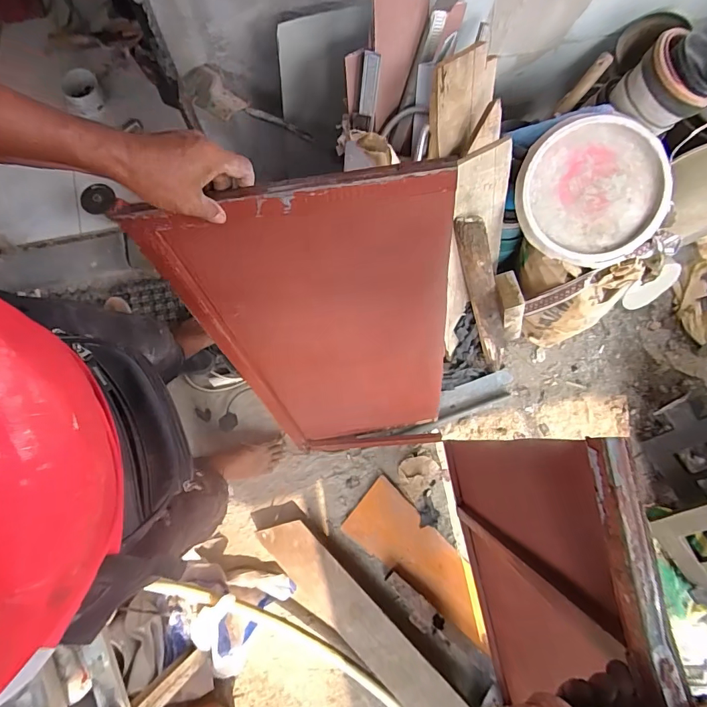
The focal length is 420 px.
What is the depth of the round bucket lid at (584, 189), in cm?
97.3
